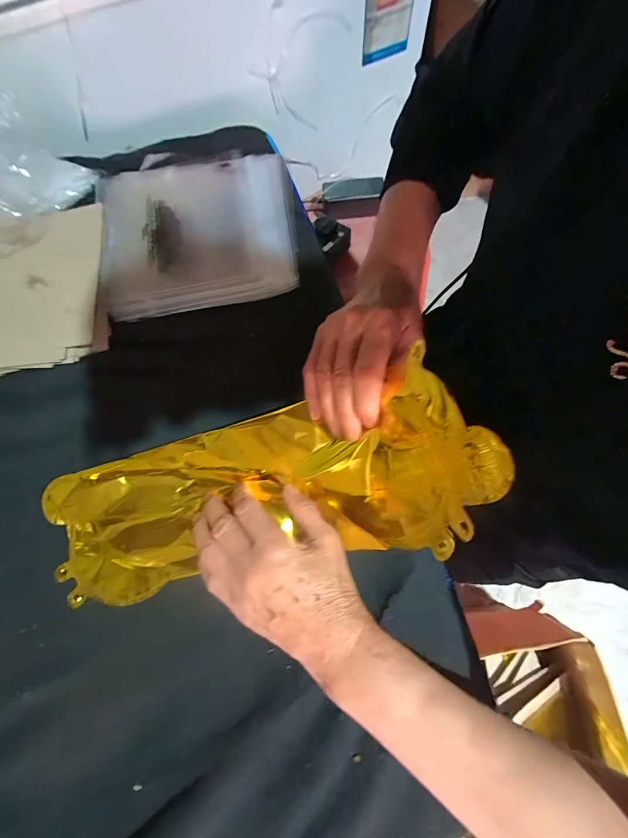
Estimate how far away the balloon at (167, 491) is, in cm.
27.6
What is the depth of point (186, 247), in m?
0.399
